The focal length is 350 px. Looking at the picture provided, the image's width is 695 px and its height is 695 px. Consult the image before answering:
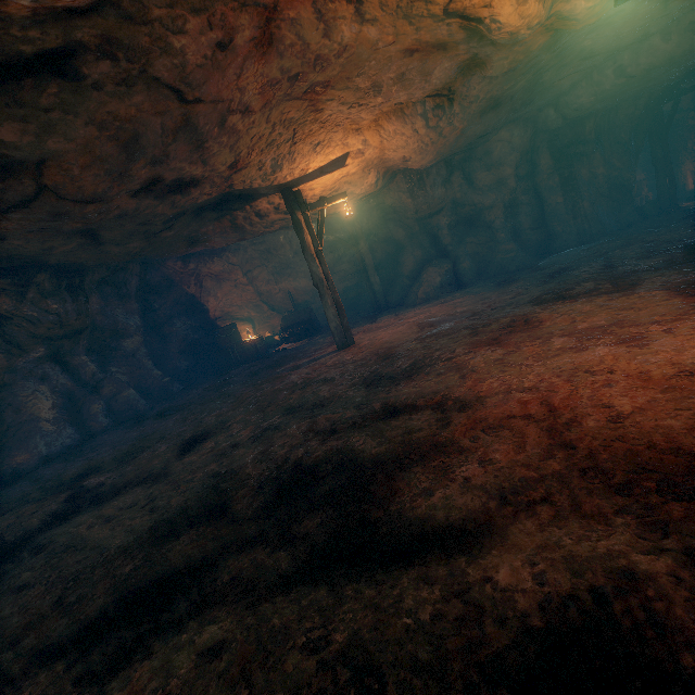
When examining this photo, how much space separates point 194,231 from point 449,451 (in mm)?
10087

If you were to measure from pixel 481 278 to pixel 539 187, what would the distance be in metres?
4.30

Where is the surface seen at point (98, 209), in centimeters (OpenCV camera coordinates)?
(-447, -248, 623)

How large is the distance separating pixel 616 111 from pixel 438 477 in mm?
16912

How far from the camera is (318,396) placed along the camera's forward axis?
6.55 metres

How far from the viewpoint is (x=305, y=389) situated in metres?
7.24

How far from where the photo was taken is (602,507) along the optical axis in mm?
2262

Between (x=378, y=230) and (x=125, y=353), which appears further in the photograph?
(x=378, y=230)

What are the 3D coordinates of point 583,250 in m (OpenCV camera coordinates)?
(7.91, -3.26, 11.64)

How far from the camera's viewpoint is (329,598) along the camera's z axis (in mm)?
2221

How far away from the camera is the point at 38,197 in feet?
17.3

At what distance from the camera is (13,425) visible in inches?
369

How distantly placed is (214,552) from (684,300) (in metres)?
6.86

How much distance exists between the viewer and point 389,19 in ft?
16.9

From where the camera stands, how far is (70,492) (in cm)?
581

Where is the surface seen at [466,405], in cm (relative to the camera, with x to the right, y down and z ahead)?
(146, 71, 427)

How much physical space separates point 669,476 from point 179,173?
26.2ft

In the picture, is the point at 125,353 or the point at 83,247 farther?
the point at 125,353

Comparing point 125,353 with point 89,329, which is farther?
point 125,353

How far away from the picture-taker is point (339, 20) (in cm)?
499

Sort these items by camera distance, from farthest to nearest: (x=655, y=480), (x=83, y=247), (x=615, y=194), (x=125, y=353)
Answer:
(x=615, y=194) → (x=125, y=353) → (x=83, y=247) → (x=655, y=480)

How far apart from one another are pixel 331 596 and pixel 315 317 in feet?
46.4

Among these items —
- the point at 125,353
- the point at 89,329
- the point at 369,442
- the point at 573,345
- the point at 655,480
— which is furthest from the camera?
the point at 125,353
